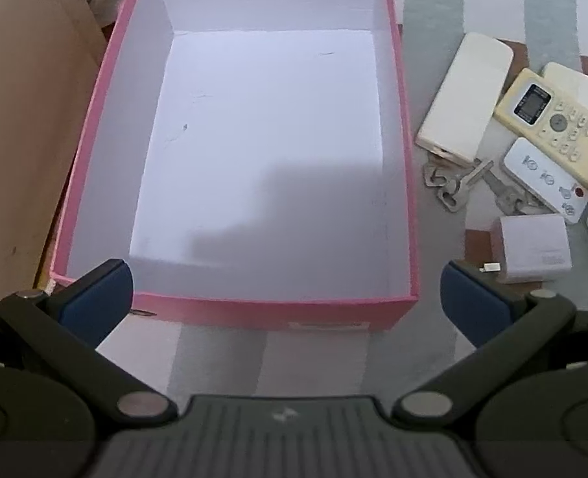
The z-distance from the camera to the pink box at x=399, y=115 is thirty centimetres.
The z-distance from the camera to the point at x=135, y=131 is thirty-six centimetres.
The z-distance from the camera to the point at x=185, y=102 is forty-one centimetres.
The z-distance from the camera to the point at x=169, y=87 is forty-one centimetres.
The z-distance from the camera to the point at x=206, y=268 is thirty-six centimetres.
